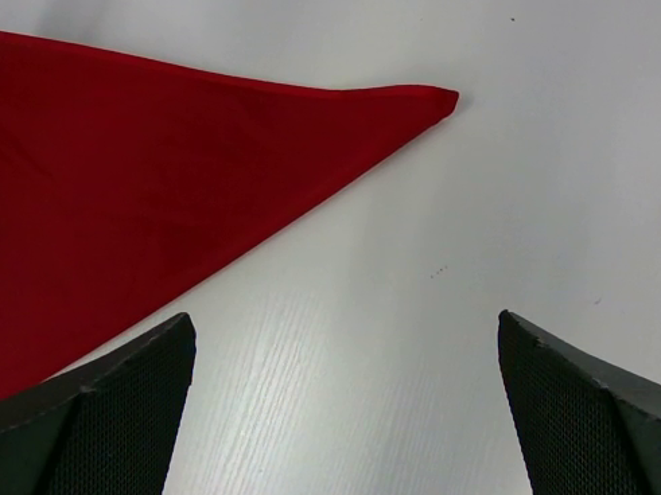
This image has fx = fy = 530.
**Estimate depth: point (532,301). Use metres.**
Around 0.351 m.

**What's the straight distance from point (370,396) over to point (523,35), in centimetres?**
It's about 28.8 cm.

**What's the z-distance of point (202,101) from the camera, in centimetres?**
45.3 cm.

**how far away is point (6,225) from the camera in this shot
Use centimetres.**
I'd estimate 48.7 cm.

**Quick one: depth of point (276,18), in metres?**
0.450 m or so.

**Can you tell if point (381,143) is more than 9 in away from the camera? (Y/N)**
Y.

